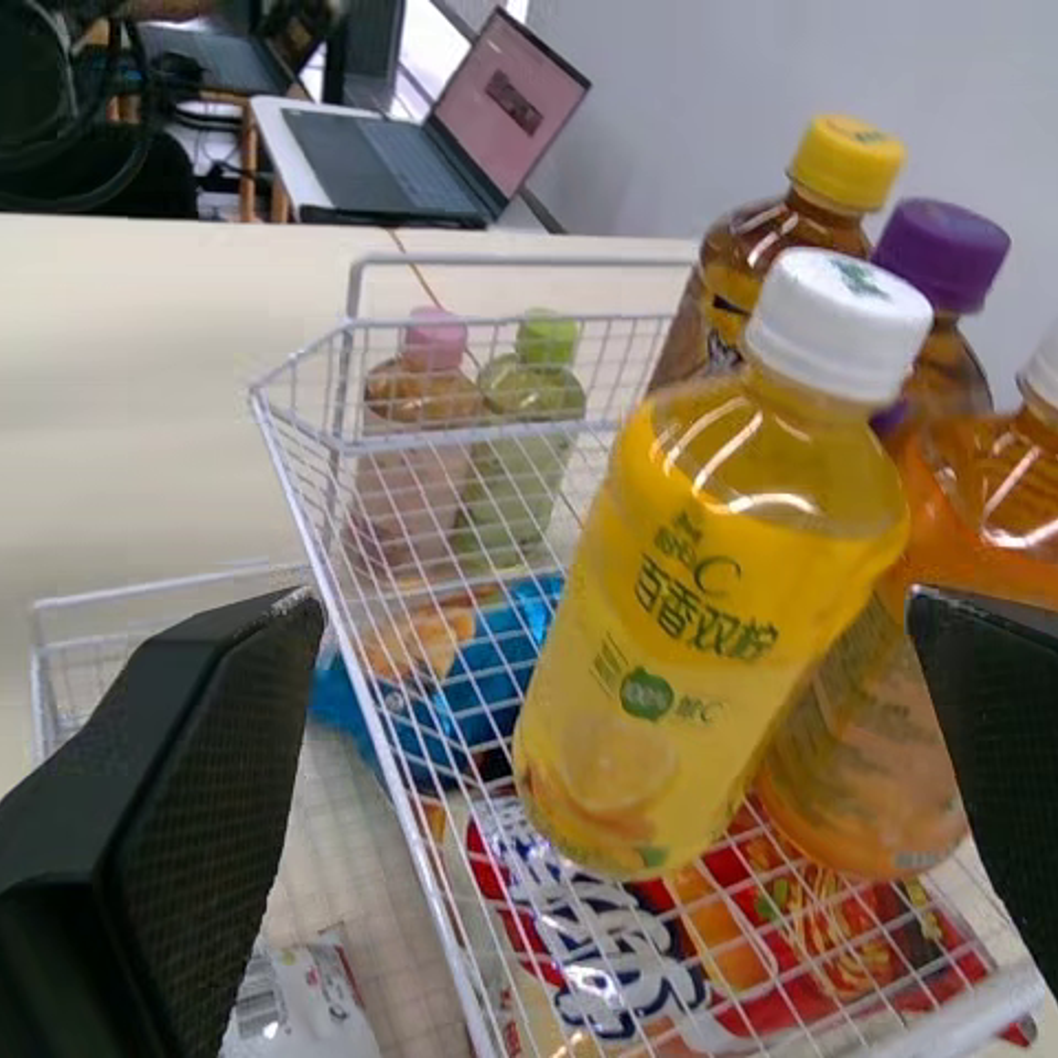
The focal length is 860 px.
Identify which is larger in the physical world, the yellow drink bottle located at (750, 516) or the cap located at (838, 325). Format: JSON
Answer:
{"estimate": "yellow drink bottle"}
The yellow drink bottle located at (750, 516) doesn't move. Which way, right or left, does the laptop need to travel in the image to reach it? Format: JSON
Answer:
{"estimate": "right"}
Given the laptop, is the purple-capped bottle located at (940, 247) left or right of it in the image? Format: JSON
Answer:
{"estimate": "right"}
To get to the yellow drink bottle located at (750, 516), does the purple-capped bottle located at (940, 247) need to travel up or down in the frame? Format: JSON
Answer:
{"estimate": "down"}
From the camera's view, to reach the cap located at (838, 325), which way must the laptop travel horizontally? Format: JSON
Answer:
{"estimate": "right"}
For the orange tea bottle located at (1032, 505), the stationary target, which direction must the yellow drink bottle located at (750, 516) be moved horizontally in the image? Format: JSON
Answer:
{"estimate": "right"}
